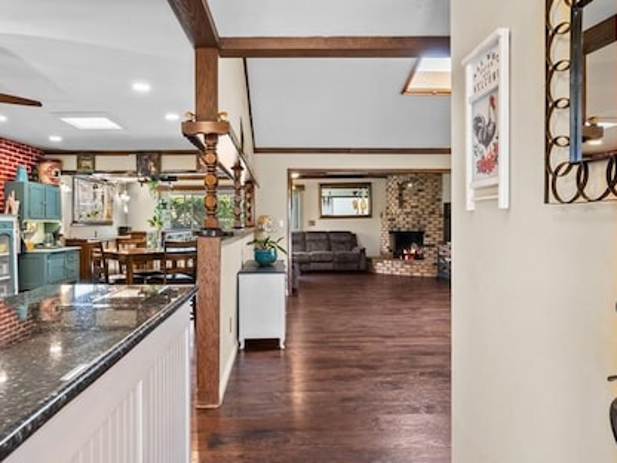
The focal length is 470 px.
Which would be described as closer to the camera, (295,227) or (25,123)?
(25,123)

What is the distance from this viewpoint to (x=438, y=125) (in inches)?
263

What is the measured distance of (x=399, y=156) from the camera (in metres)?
7.60

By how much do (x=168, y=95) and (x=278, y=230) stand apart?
341 cm

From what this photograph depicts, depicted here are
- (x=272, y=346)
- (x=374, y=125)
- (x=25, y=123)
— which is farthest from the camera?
(x=374, y=125)

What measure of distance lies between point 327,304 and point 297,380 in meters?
3.05

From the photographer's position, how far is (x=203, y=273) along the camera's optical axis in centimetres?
299

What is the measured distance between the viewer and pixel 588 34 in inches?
46.5

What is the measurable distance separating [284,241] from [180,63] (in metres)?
4.36

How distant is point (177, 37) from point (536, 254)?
101 inches

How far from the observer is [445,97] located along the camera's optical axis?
584 centimetres

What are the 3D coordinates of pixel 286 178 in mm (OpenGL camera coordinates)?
(-356, 848, -7475)

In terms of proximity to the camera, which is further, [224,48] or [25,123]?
[25,123]

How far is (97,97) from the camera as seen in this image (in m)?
4.30

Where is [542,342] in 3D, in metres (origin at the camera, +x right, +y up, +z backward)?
(0.69, -0.33, -1.44)

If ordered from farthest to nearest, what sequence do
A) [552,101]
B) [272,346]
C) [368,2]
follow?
[272,346]
[368,2]
[552,101]

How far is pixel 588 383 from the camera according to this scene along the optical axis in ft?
4.10

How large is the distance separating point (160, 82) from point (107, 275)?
2708 millimetres

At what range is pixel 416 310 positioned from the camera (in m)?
5.96

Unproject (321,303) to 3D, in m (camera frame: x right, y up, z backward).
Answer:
(0.17, -1.00, -6.58)

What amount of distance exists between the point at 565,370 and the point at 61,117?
533 cm

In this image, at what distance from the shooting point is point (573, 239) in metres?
1.29

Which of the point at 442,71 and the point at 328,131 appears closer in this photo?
the point at 442,71
